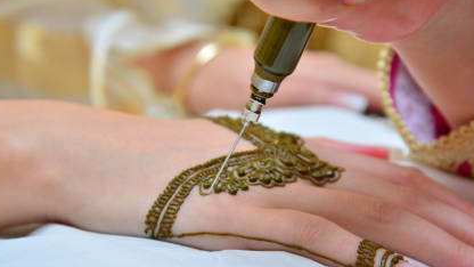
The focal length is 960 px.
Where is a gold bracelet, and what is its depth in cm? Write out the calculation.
Pixel: (210, 55)
Opposite edges: (172, 92), (244, 30)
Size in the image = sqrt((244 - 172)^2 + (92 - 30)^2) = 95 px
True size ≈ 5.5 cm
Depth = focal length * true size / size in the image = 960 * 5.5 / 95 = 55.6 cm
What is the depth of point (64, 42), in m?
0.542
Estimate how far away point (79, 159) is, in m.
0.320
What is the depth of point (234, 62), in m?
0.526
